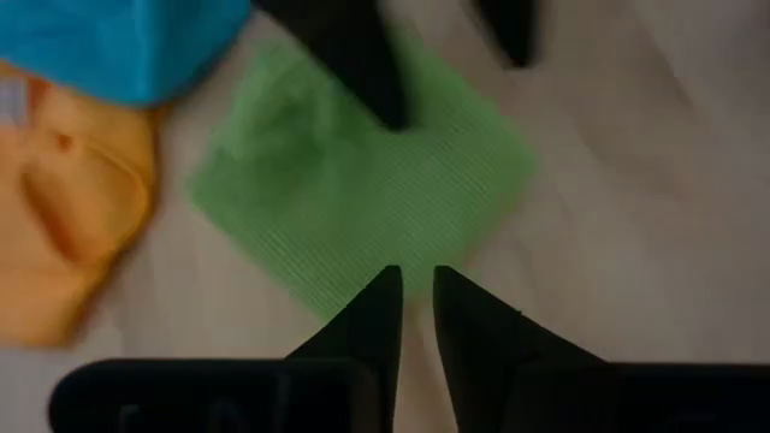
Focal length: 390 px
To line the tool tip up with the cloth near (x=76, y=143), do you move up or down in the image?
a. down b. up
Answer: b
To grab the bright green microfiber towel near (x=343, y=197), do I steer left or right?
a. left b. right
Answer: a
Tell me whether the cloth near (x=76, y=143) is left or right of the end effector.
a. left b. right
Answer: a
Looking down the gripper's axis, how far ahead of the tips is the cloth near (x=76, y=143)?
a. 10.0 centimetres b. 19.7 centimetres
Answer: a
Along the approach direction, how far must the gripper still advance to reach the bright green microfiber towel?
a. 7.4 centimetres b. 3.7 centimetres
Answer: a
